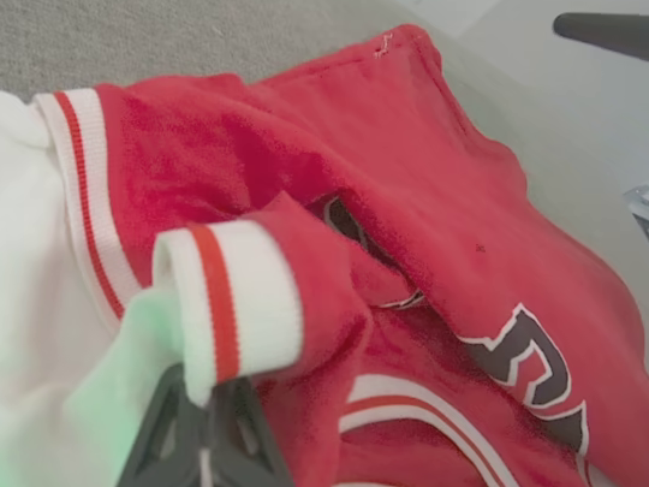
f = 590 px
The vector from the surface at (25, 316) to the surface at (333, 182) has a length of 10.7 centimeters.
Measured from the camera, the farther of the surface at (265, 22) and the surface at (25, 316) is the surface at (265, 22).
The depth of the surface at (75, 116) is 14.4 centimeters.
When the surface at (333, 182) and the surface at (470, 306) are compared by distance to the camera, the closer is the surface at (333, 182).
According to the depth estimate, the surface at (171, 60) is 18.5 centimeters from the camera.
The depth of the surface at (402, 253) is 21.0 centimeters.
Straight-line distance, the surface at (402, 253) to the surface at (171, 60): 9.9 centimeters.
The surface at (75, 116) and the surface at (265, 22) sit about 11.6 centimeters from each other.
